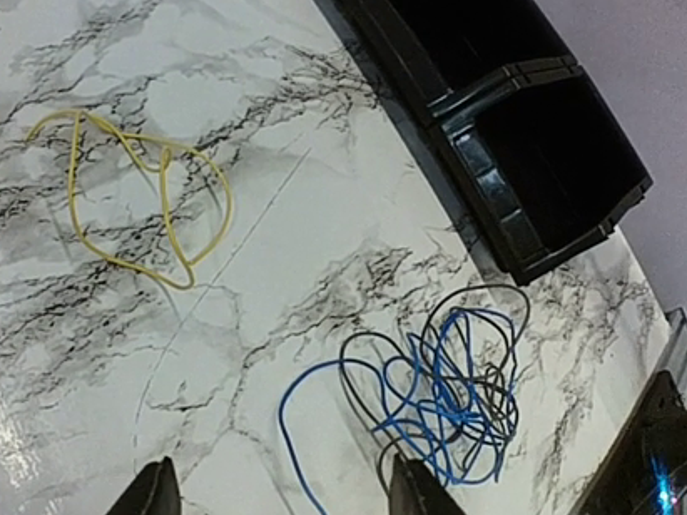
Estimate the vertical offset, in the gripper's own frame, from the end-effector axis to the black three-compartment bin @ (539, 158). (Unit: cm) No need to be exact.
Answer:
Down by 8 centimeters.
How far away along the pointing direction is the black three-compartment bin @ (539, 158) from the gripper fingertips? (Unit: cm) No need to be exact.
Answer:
38 centimeters.
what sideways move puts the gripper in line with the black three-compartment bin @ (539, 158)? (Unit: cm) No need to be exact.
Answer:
Right by 23 centimeters.
